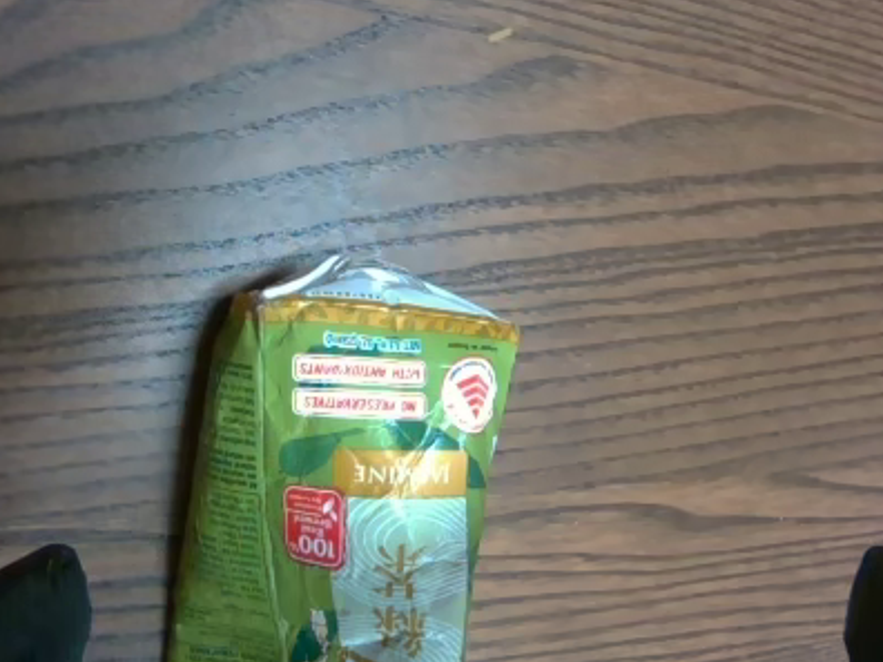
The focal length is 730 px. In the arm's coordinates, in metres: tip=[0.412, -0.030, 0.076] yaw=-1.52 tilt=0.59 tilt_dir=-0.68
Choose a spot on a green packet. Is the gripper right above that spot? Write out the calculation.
Green packet: pixel (360, 375)
Spot straight below the gripper: (362, 513)
Error right in the picture ~ -0.001 m
Error up in the picture ~ 0.025 m
Picture right, in the arm's axes = (cos(yaw), sin(yaw)) = (cos(-1.52), sin(-1.52)) = (0.051, -0.999)
Picture up, in the arm's axes = (-sin(yaw), cos(yaw)) = (0.999, 0.051)
Move = error right * picture right + error up * picture up = -0.001 * (0.051, -0.999) + 0.025 * (0.999, 0.051) = (0.025, 0.002) m
Goal = tip + move = (0.412, -0.030) + (0.025, 0.002) = (0.437, -0.028) m
Length of the move = sqrt(0.025**2 + 0.002**2) = 0.025 m
Lined up (within 0.02 m)? 0.025 >= 0.02, so no
